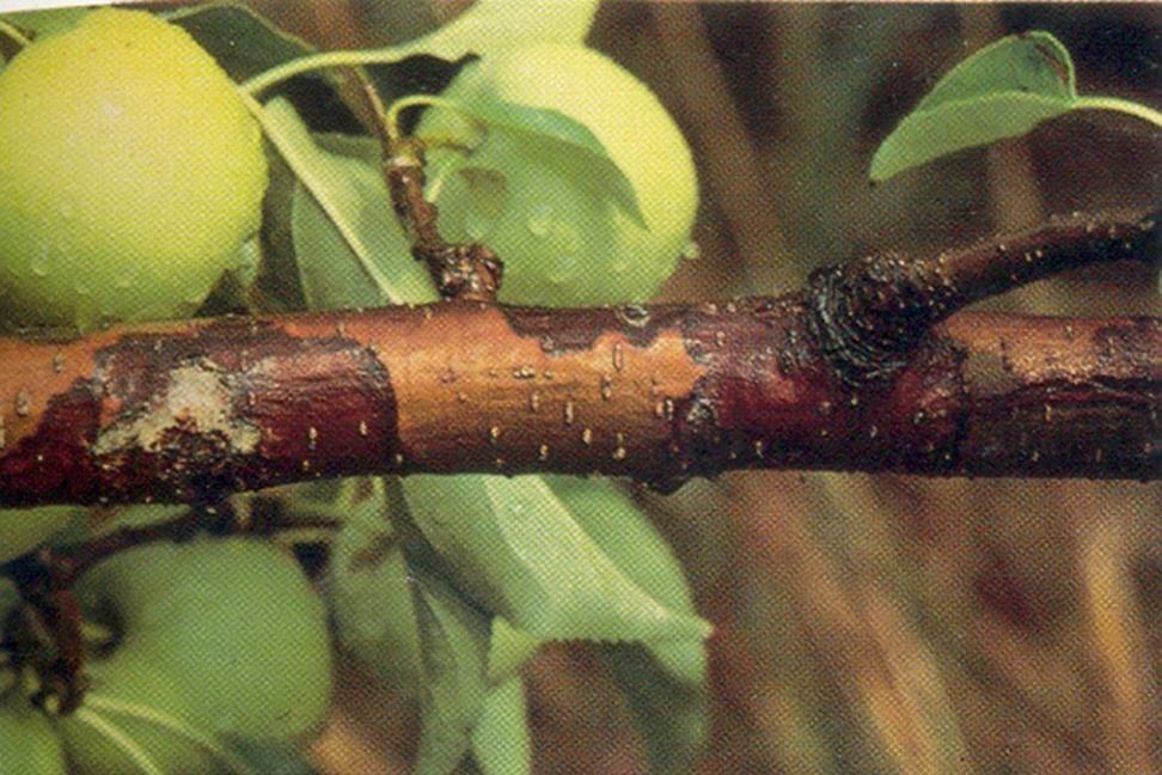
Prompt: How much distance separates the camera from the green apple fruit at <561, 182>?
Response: 58.9 cm.

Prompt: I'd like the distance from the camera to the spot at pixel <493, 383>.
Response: 55.4 cm.

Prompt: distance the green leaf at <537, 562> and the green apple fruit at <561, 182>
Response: 8.7 cm.

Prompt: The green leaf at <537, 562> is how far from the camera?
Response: 60.7 cm.

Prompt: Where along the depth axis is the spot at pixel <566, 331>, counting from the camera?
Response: 55.6 cm.

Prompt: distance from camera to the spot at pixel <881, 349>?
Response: 55.3 cm.

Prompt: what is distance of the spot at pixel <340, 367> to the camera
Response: 55.1 cm.

